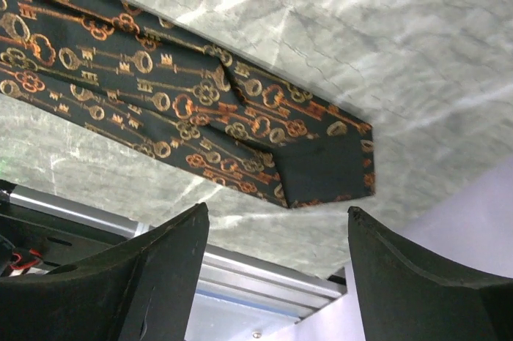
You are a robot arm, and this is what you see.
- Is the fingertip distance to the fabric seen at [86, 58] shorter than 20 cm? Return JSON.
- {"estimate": true}
